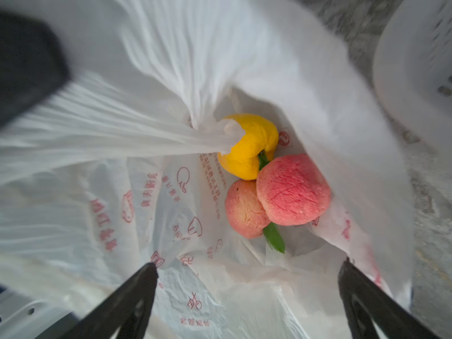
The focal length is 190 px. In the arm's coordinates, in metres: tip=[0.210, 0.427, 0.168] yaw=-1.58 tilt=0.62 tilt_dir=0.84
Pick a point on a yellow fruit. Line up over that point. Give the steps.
Yellow fruit: pixel (250, 143)
Spot straight below the gripper: (291, 226)
Offset right in the image ≈ -0.039 m
Offset up in the image ≈ 0.064 m
Image right, in the arm's axes = (cos(yaw), sin(yaw)) = (cos(-1.58), sin(-1.58)) = (-0.009, -1.000)
Image up, in the arm's axes = (-sin(yaw), cos(yaw)) = (1.000, -0.009)
Move = offset right * image right + offset up * image up = -0.039 * (-0.009, -1.000) + 0.064 * (1.000, -0.009) = (0.064, 0.038) m
Goal = tip + move = (0.210, 0.427) + (0.064, 0.038) = (0.274, 0.465) m
Length of the move = sqrt(0.064^2 + 0.038^2) = 0.074 m
Lined up before moving (within 0.02 m)? 0.074 >= 0.02, so no
